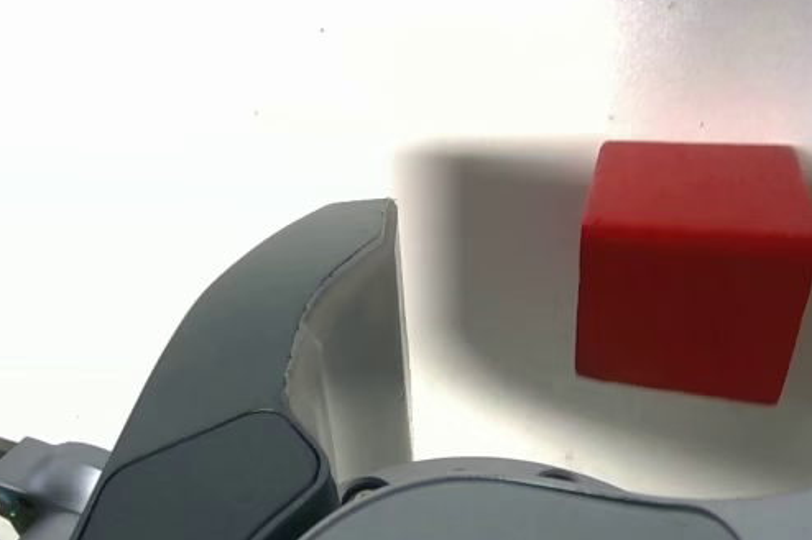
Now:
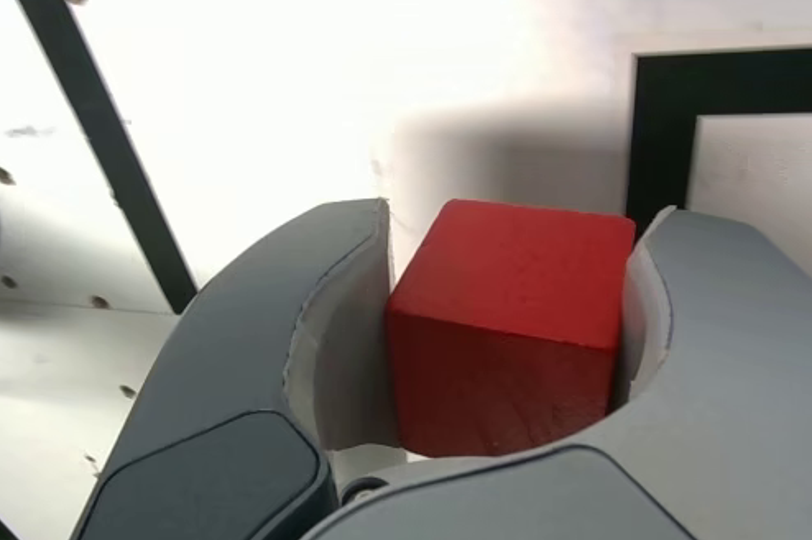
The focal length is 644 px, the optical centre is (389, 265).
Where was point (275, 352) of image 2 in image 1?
on the gripper
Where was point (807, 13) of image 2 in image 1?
out of view
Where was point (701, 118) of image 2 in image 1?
out of view
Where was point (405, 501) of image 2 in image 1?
on the gripper
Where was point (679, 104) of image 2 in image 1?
out of view
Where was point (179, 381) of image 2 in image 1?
on the gripper
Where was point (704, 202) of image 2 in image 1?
out of view
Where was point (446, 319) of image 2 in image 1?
moved
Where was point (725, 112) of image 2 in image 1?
out of view
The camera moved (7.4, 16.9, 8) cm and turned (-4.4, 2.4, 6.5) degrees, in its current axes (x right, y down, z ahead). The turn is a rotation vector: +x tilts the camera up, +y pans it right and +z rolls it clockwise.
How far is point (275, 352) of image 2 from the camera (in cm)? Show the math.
Same point in image 1: it moves with the camera, so can't triangulate
Depth: about 8.2 cm
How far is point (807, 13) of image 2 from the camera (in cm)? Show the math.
Same point in image 1: out of view, so can't triangulate
Depth: about 15.2 cm
